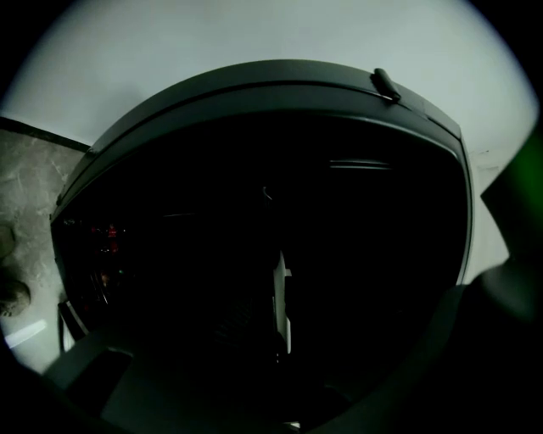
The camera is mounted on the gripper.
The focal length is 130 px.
Input: Depth to pixel x=332, y=108, please. (Unit: centimetres)
Output: 3.4 cm.
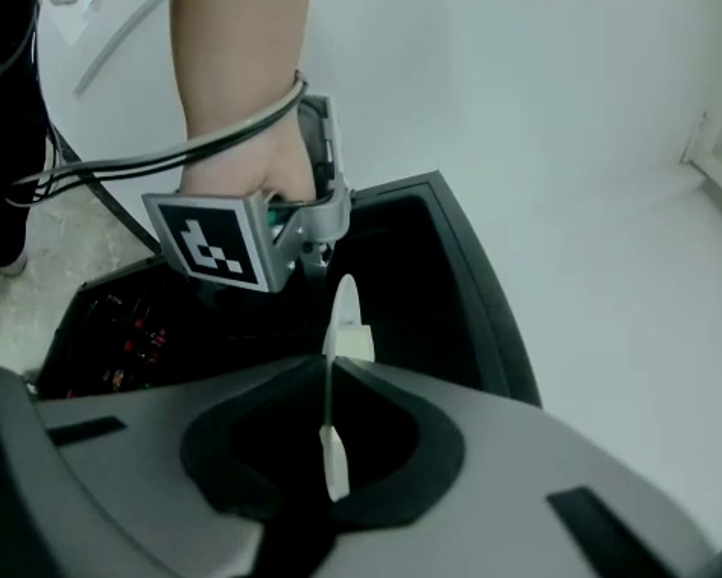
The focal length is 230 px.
Input: Depth to pixel x=205, y=187, please. (Unit: centimetres)
Output: 8.8 cm.
